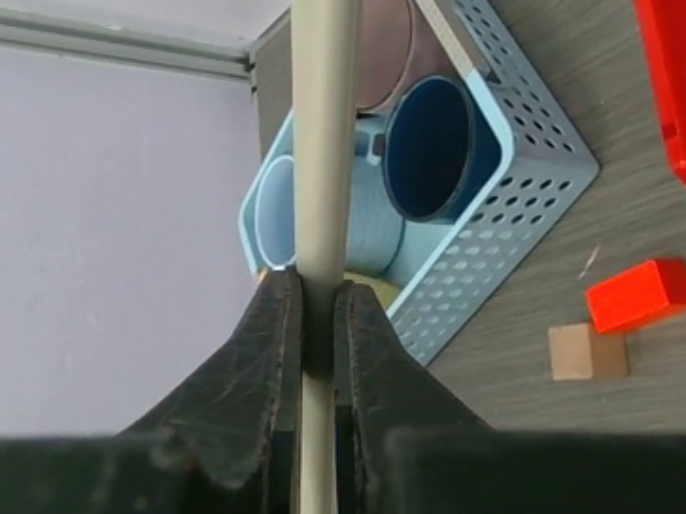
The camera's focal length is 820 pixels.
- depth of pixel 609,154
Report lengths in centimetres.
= 47.6
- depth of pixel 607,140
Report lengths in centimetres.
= 47.8
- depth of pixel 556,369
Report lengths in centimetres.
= 47.1
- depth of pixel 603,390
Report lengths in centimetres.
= 47.7
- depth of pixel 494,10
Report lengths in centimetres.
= 56.5
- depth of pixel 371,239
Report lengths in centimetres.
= 63.2
